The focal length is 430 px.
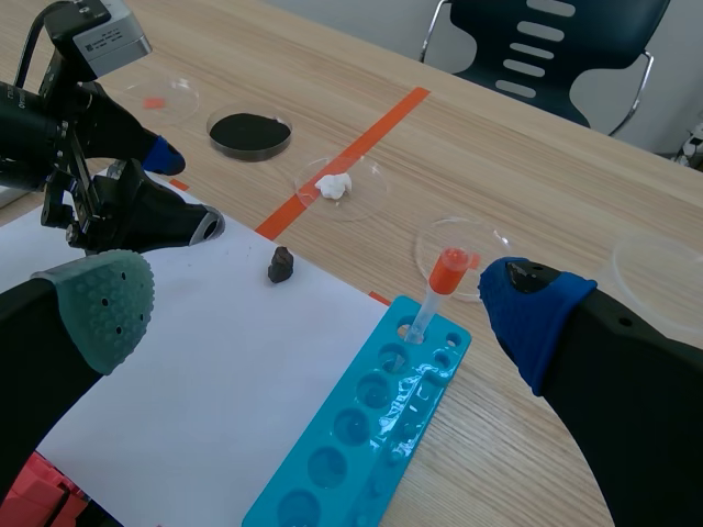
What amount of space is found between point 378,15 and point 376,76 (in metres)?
0.933

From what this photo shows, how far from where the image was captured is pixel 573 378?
0.086 metres

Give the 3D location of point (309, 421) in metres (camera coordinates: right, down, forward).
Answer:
(-0.033, 0.106, 0.284)

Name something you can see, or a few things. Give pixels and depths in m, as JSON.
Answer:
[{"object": "mineral", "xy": [281, 266], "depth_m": 0.337}]

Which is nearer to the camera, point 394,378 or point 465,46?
point 394,378

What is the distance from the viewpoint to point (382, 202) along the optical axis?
0.421 m

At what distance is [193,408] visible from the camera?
280mm

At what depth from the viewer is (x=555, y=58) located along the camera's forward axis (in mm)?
1031

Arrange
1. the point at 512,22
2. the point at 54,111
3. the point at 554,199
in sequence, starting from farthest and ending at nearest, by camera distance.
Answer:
the point at 512,22 → the point at 554,199 → the point at 54,111

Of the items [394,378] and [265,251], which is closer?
[394,378]

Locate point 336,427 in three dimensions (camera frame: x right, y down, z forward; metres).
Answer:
(-0.011, 0.084, 0.216)

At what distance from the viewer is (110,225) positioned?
26.7 centimetres

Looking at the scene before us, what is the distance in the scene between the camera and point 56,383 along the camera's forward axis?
0.083 m

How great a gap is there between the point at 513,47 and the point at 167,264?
1.044 meters

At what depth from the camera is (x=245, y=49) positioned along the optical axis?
573 mm

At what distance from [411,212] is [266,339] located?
0.615 ft

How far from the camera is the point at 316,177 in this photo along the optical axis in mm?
432

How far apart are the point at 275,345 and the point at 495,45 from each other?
1.060 metres
